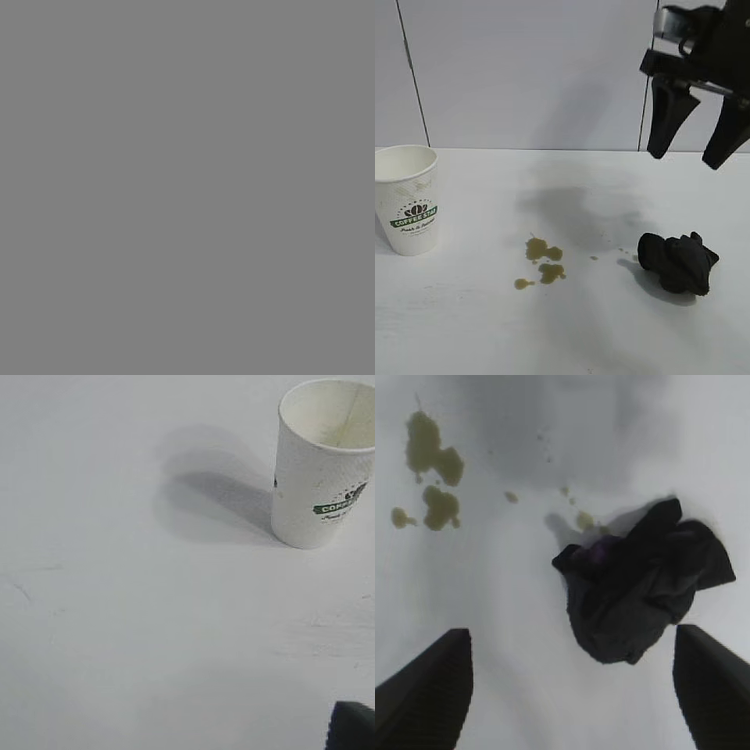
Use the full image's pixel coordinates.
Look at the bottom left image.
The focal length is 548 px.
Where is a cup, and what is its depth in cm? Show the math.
Location: (333, 461)
Edges: (278, 430), (364, 487)
Size in pixels = sqrt((364 - 278)**2 + (487 - 430)**2) = 103 px
Real size ~ 7.2 cm
Depth = focal length * real size / size in pixels = 548 * 7.2 / 103 = 38.3 cm
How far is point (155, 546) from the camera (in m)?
0.444
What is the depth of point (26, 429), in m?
0.526
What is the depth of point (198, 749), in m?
0.351
